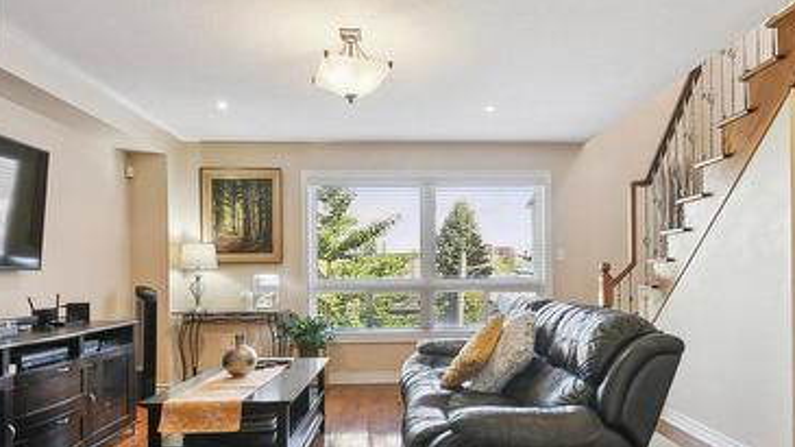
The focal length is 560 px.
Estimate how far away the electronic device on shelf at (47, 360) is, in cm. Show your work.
Edge pixels: (18, 364), (69, 352)
Real span ≈ 29.8 cm
Span in pixels = √((69 − 18)² + (364 − 352)²) = 52 px
Depth = focal length × real span / span in pixels = 560 × 29.8 / 52 = 320.9 cm
